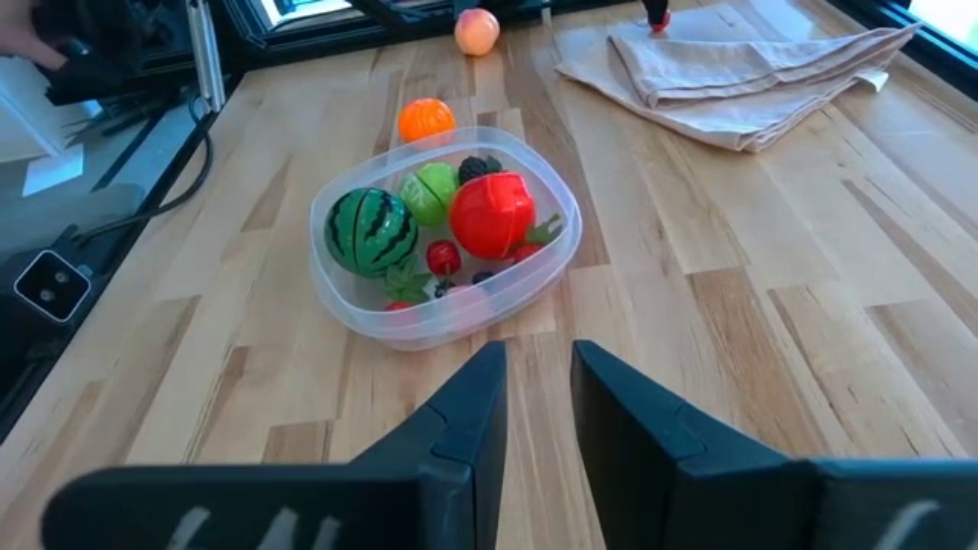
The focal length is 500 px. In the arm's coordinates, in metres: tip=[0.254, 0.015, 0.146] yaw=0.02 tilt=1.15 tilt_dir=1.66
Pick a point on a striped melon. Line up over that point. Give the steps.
Striped melon: at (372, 226)
Where the gripper would land: below the image
Error right in the image ≈ -0.104 m
Error up in the image ≈ 0.173 m
Image right, in the arm's axes = (cos(yaw), sin(yaw)) = (cos(0.02), sin(0.02)) = (1.000, 0.020)
Image up, in the arm's axes = (-sin(yaw), cos(yaw)) = (-0.020, 1.000)
Move = error right × image right + error up × image up = -0.104 × (1.000, 0.020) + 0.173 × (-0.020, 1.000) = (-0.107, 0.171) m
New position = tip + move = (0.254, 0.015) + (-0.107, 0.171) = (0.147, 0.186) m
Length of the move = √((-0.107)² + 0.171²) = 0.202 m
Already lined up (within 0.02 m)? 0.202 ≥ 0.02, so no
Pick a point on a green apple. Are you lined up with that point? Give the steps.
Green apple: at (430, 185)
Where the gripper would land: below the image
Error right in the image ≈ -0.072 m
Error up in the image ≈ 0.211 m
Image right, in the arm's axes = (cos(yaw), sin(yaw)) = (cos(0.02), sin(0.02)) = (1.000, 0.020)
Image up, in the arm's axes = (-sin(yaw), cos(yaw)) = (-0.020, 1.000)
Move = error right × image right + error up × image up = -0.072 × (1.000, 0.020) + 0.211 × (-0.020, 1.000) = (-0.076, 0.210) m
New position = tip + move = (0.254, 0.015) + (-0.076, 0.210) = (0.178, 0.225) m
Length of the move = √((-0.076)² + 0.210²) = 0.223 m
Lined up (within 0.02 m)? 0.223 ≥ 0.02, so no
